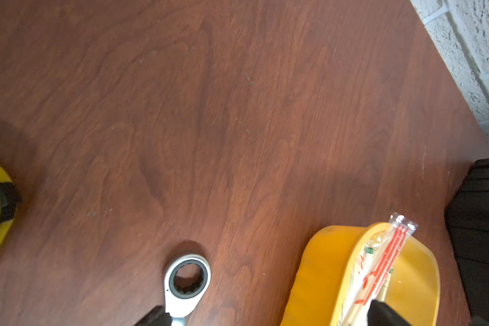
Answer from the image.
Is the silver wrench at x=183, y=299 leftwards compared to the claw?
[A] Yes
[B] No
A
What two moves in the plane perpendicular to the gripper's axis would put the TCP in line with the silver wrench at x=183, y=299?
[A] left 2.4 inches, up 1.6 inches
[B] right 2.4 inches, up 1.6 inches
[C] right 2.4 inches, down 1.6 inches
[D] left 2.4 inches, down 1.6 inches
D
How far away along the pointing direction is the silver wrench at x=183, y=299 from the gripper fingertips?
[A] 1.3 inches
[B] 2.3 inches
A
